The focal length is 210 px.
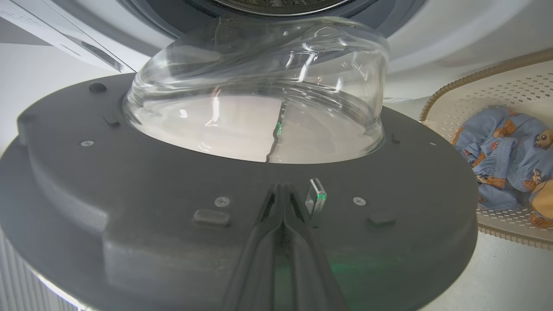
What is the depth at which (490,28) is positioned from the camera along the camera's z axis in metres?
0.212

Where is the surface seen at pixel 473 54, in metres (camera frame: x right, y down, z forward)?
(0.263, -0.130, 0.268)

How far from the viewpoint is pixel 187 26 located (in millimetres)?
299

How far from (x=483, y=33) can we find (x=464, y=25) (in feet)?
0.079

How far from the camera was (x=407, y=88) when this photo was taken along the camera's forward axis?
463mm

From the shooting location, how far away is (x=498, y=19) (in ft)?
0.641

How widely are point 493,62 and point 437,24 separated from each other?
0.137 meters

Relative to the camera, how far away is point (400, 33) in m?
0.259

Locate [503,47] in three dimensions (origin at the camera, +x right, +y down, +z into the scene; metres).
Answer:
(0.277, -0.128, 0.239)

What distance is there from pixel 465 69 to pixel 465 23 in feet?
0.448

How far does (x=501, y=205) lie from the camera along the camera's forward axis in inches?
12.50

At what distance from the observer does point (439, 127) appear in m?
0.403

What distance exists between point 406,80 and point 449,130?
127mm

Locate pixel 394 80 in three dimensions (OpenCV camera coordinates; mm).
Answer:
(236, -143, 415)

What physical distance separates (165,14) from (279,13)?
0.199 meters

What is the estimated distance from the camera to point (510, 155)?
32.3 centimetres

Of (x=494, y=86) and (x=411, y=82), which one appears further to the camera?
(x=411, y=82)

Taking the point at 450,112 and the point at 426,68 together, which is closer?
the point at 426,68

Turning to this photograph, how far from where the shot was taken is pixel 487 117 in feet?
1.214

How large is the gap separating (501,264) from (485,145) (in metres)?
0.229
